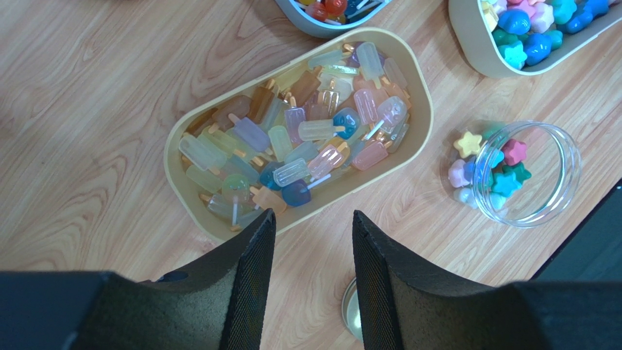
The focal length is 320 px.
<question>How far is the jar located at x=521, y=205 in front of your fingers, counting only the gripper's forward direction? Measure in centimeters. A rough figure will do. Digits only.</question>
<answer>10</answer>
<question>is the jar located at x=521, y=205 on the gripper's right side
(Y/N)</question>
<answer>Y</answer>
